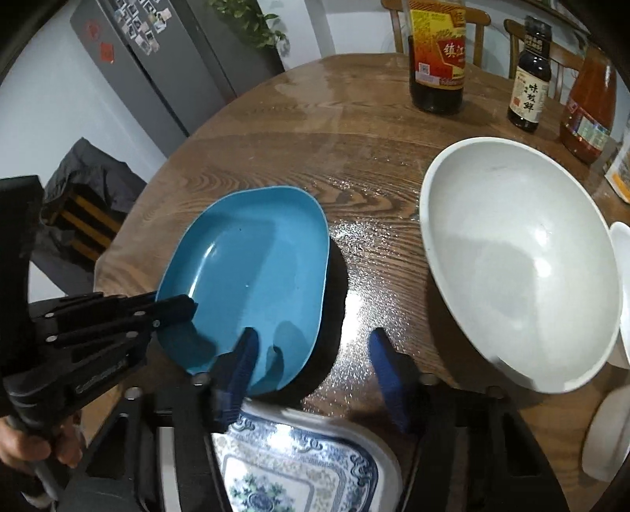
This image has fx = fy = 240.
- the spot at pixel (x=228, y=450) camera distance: 10.9cm.
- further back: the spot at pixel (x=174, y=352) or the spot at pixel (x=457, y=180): The spot at pixel (x=174, y=352).
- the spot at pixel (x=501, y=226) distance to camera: 12.1cm.
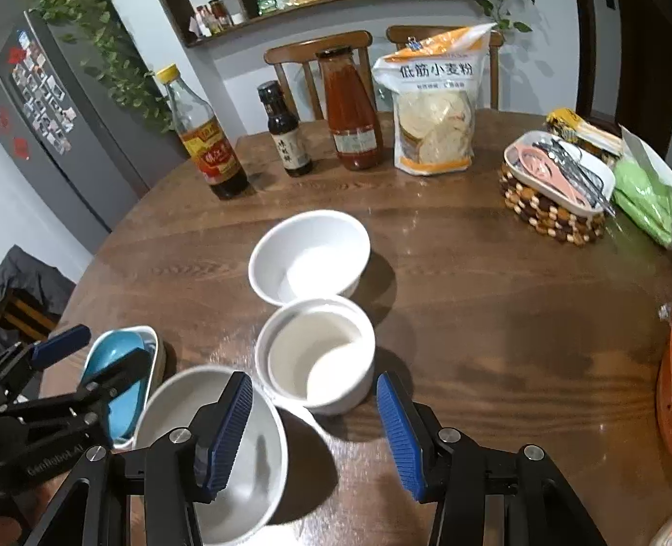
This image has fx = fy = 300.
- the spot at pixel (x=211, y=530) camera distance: 14.3cm.
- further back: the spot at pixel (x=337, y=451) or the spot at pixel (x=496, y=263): The spot at pixel (x=496, y=263).
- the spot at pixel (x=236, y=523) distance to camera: 15.1cm.
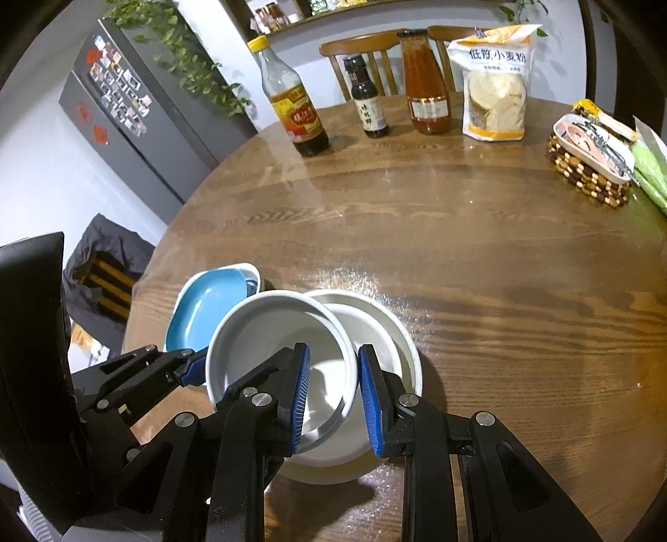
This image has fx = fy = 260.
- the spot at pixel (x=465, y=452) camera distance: 6.1cm.
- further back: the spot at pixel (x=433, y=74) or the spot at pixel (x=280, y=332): The spot at pixel (x=433, y=74).
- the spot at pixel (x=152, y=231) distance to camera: 161.3cm.
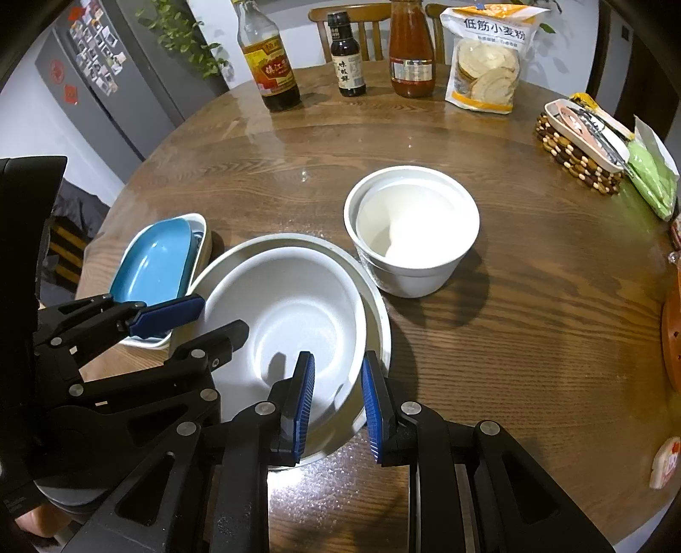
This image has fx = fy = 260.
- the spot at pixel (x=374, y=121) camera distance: 29.8cm.
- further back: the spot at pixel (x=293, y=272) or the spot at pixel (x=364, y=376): The spot at pixel (x=293, y=272).
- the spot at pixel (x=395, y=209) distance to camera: 18.2cm.
